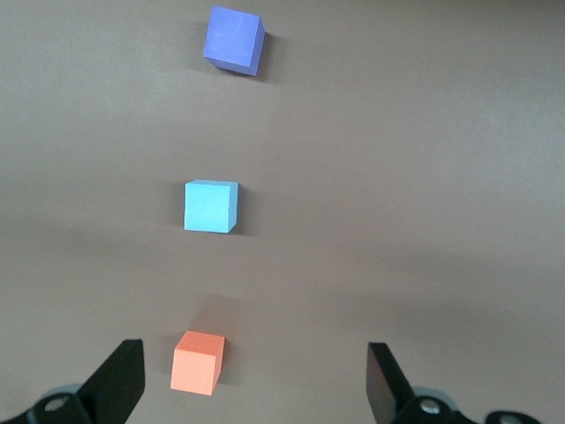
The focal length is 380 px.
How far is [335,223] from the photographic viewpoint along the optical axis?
54.5 cm

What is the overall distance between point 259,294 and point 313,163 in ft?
0.69

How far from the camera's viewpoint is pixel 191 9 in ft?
1.66

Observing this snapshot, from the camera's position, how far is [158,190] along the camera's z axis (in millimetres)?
551

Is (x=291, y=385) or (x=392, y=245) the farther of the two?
(x=291, y=385)

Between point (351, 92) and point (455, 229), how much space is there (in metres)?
0.24

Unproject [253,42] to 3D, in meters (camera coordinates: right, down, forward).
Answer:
(-0.035, -0.203, 0.454)

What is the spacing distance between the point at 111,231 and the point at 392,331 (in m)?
0.45

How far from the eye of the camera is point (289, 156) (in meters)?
0.53

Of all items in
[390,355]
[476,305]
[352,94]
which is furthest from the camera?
[476,305]

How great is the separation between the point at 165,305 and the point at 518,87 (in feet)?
1.93

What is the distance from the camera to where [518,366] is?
0.57 m

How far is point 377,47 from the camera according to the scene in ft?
1.65

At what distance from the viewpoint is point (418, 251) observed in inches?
21.45

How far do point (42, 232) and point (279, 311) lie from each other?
0.38 meters

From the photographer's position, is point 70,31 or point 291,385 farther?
point 291,385

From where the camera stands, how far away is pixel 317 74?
0.51m

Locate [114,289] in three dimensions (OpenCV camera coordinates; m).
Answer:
(-0.258, 0.118, 0.581)

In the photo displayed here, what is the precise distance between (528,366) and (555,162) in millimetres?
305

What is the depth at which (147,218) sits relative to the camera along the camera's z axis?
559 mm

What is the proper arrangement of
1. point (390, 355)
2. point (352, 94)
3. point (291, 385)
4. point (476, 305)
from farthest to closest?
point (291, 385)
point (476, 305)
point (352, 94)
point (390, 355)

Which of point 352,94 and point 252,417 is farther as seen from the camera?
point 252,417

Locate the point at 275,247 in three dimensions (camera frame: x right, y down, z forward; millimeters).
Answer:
(-11, 52, 556)
